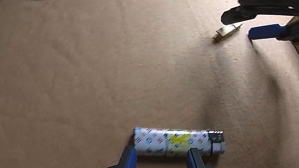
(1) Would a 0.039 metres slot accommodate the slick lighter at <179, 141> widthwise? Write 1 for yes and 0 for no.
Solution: 1
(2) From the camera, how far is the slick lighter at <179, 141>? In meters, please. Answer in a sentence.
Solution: The estimated depth of the slick lighter at <179, 141> from the camera is 0.153 metres.
